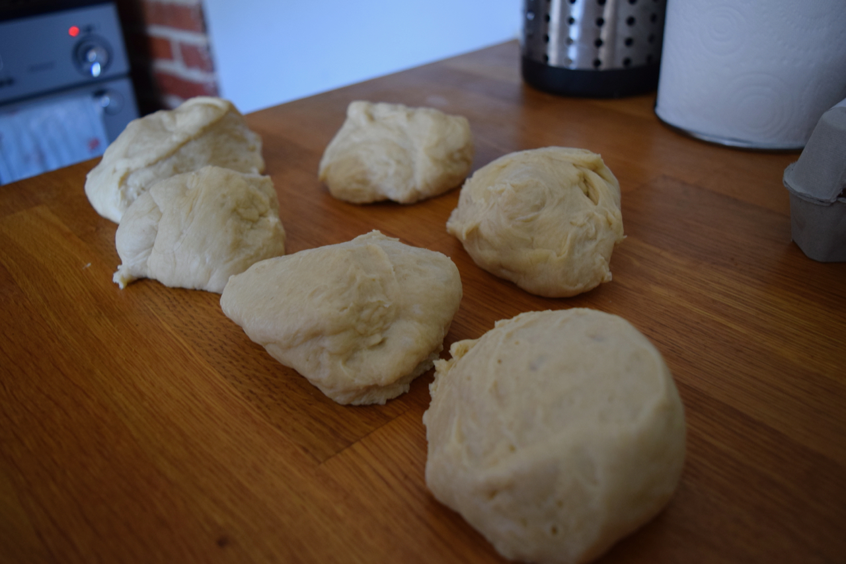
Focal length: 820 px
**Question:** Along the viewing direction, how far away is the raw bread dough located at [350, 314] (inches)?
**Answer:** 15.2

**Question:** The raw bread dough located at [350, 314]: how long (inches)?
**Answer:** 4.3

